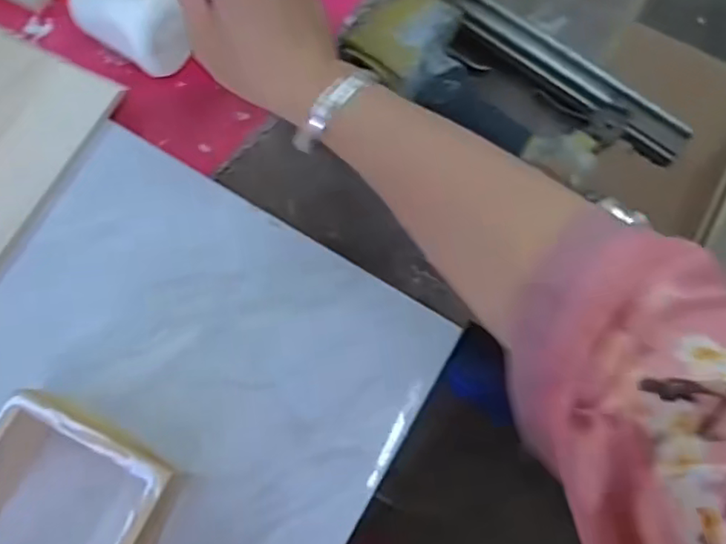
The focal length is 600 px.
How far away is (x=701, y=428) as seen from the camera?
0.650 feet

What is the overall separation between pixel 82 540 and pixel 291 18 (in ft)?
1.096

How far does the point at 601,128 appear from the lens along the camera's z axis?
0.444m

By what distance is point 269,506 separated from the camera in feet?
1.211

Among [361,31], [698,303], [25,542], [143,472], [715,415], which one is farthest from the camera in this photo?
[361,31]

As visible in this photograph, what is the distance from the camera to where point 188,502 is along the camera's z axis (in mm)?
364

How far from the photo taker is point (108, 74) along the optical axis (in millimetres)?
464

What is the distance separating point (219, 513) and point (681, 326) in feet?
0.894

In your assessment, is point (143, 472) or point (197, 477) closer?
point (143, 472)

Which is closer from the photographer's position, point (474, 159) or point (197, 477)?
point (474, 159)

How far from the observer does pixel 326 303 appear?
0.401m

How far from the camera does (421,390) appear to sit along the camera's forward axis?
0.389 meters

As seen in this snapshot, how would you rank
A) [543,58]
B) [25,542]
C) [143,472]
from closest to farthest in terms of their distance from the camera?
[143,472], [25,542], [543,58]

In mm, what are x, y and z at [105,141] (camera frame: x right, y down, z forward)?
(-195, -99, 429)

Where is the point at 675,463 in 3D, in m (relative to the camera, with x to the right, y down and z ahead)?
(0.099, 0.061, 0.205)

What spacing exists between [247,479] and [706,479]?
261 mm

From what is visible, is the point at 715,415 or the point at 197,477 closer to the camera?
the point at 715,415

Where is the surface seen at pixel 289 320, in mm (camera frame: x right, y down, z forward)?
(-50, 32, 398)

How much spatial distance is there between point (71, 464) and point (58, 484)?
12mm

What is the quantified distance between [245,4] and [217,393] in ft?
0.787

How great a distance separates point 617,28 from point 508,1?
9.1cm

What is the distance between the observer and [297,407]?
383 millimetres

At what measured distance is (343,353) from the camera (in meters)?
0.393
